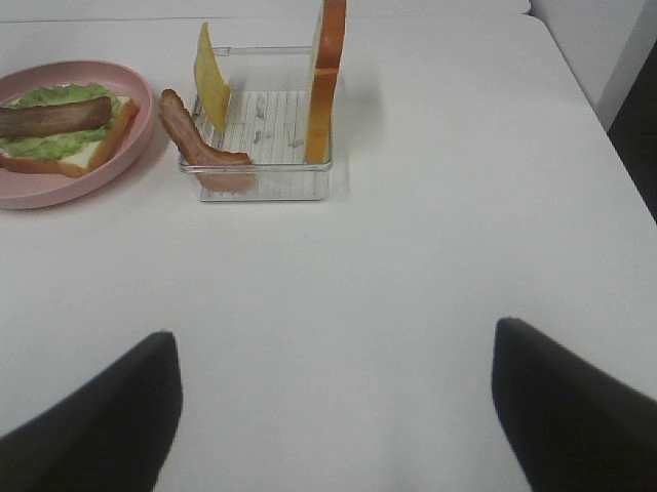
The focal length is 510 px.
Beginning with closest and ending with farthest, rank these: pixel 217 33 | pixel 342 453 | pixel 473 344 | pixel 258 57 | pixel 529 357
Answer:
1. pixel 529 357
2. pixel 342 453
3. pixel 473 344
4. pixel 258 57
5. pixel 217 33

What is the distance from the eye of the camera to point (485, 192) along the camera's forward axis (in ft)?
1.57

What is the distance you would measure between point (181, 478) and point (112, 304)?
0.488ft

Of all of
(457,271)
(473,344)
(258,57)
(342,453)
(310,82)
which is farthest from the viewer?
(258,57)

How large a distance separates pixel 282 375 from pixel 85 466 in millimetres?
298

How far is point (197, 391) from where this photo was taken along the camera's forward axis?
1.181ft

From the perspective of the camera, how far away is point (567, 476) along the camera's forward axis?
89 millimetres

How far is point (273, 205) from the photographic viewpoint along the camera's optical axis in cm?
47.4

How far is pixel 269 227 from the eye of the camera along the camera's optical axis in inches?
17.97

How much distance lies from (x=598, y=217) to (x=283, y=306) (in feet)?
0.94

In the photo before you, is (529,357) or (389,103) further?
(389,103)

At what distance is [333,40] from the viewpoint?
16.47 inches

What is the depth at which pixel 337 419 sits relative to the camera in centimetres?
34.5

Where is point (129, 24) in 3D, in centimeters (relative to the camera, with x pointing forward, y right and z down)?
(68.1, -26.1, -26.8)

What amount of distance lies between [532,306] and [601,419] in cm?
34.3

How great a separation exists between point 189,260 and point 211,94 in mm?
186

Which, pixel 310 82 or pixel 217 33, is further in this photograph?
pixel 217 33

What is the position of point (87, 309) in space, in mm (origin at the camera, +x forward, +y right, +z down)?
(405, -189, 64)

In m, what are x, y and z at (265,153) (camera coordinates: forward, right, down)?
(0.519, -0.064, -0.075)

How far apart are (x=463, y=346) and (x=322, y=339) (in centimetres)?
10.3

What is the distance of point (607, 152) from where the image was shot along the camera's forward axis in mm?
510

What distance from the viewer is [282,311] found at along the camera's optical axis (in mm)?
400

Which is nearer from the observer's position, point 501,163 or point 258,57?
point 501,163
